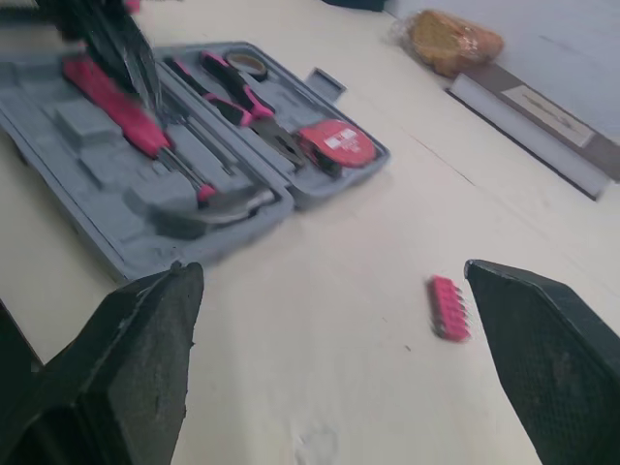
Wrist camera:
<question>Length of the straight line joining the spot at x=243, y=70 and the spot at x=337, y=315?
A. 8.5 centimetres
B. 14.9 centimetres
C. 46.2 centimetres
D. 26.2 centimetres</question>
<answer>D. 26.2 centimetres</answer>
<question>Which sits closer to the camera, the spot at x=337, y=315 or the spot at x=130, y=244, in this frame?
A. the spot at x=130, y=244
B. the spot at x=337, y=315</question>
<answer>A. the spot at x=130, y=244</answer>
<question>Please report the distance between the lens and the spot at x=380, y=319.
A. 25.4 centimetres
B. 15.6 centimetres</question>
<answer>A. 25.4 centimetres</answer>
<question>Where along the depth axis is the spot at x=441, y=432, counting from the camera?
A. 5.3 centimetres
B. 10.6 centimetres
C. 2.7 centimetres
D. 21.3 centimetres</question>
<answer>D. 21.3 centimetres</answer>
